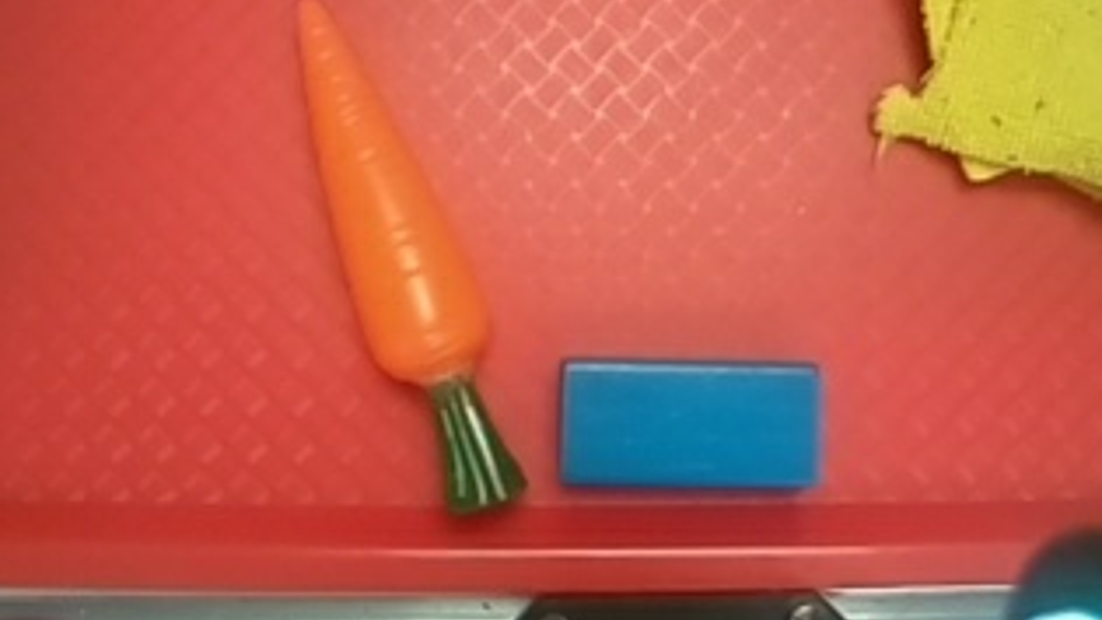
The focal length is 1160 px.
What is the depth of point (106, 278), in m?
0.281
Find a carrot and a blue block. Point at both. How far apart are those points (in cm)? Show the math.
Carrot: at (386, 232), depth ≈ 27.3 cm
Blue block: at (694, 425), depth ≈ 27.2 cm
Gap in the image plane ≈ 8.5 cm
Depth gap = 27.3 - 27.2 = 0.1 cm
Distance = sqrt(gap in the image plane^2 + depth gap^2) = sqrt(8.5^2 + 0.1^2) = 8.5 cm
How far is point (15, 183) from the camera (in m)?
0.282
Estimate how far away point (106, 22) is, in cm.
28.5
